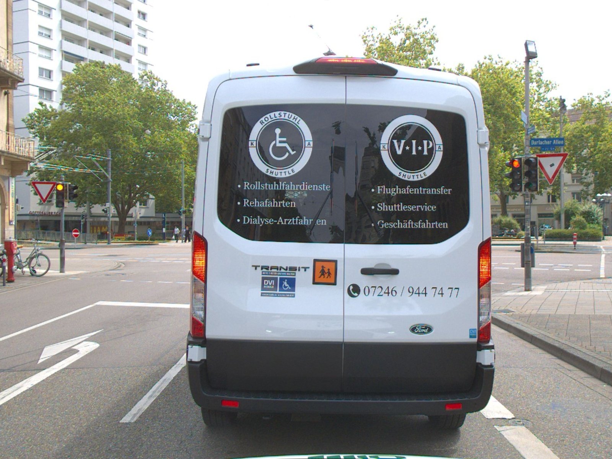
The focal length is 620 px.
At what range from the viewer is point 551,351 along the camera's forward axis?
7.75 metres

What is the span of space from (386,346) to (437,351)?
13.0 inches

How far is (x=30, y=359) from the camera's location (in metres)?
7.59

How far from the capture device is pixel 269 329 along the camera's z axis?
12.1ft

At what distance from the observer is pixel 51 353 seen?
26.0ft

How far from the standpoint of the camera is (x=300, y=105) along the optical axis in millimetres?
3931

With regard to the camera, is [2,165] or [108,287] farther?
[2,165]

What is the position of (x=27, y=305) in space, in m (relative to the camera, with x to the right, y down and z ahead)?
(-5.94, 1.55, 13.39)

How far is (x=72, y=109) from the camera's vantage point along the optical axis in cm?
7696

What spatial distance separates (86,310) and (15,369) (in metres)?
5.46

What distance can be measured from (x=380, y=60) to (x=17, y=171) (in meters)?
30.5

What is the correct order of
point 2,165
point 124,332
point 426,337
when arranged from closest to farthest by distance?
point 426,337
point 124,332
point 2,165

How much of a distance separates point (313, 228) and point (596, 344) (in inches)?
207

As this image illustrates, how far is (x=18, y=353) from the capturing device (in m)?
8.15

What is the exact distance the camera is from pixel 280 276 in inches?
148

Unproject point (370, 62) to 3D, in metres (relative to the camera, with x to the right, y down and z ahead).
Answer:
(0.40, -0.99, 3.82)

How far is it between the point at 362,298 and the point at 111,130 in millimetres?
73809

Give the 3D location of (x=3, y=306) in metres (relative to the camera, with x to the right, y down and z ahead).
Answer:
(-6.52, 1.58, 13.52)

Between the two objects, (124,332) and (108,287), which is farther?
(108,287)

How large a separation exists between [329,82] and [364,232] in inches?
36.4

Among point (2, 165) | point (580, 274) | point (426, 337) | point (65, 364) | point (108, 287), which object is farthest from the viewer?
point (2, 165)

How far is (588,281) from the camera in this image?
17.0 m

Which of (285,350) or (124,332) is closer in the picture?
(285,350)
